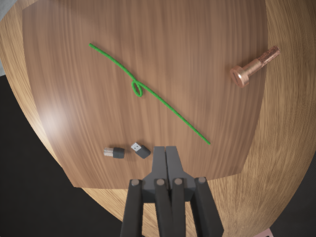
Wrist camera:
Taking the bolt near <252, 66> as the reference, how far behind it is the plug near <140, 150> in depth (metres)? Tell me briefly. Close to 0.060 m.
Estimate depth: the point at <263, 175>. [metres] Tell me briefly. 0.304 m.
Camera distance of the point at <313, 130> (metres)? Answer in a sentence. The depth is 0.259 m.
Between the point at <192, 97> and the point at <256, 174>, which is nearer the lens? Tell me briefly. The point at <192, 97>.
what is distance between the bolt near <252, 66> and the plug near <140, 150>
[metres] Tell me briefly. Roughly 0.204 m in a straight line.
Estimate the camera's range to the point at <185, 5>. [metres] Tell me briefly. Roughly 0.142 m from the viewpoint.
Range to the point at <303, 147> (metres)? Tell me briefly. Depth: 0.285 m.
